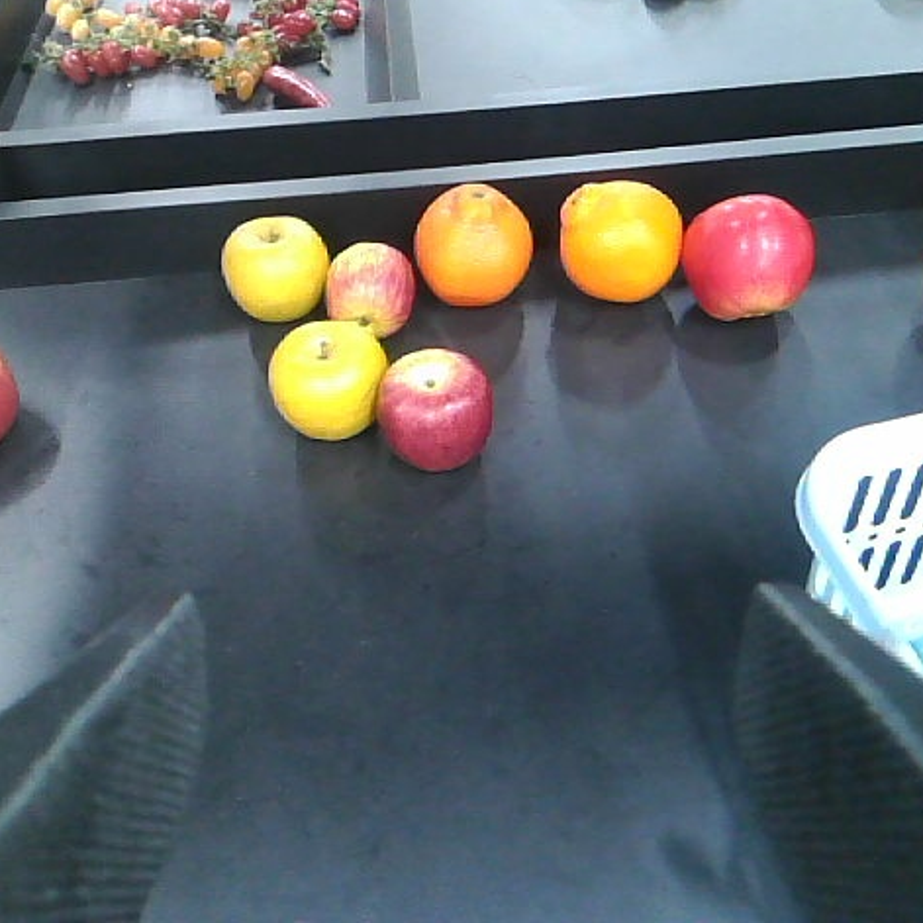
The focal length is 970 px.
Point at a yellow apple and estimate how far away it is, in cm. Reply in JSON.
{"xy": [273, 261], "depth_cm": 70.4}
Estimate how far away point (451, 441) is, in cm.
60.8
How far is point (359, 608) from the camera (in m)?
0.576
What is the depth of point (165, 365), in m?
0.725
